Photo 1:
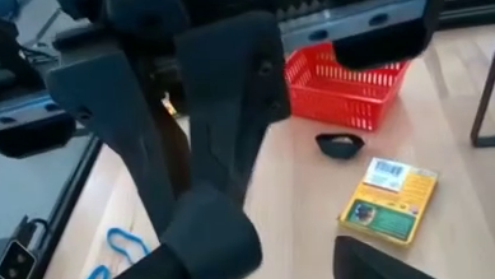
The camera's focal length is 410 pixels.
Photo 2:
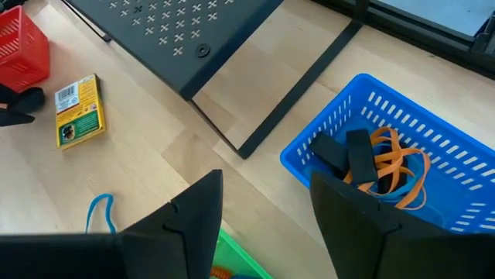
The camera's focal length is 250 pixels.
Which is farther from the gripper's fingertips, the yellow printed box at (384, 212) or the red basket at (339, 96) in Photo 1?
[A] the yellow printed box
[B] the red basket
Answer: B
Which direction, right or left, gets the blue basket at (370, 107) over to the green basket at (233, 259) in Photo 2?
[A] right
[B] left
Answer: B
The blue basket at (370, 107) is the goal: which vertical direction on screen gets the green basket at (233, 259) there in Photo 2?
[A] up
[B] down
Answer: A
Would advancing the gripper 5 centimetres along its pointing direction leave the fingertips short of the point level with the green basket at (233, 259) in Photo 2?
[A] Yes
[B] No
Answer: A
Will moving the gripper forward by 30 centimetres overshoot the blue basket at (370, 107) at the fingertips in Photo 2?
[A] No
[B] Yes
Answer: B
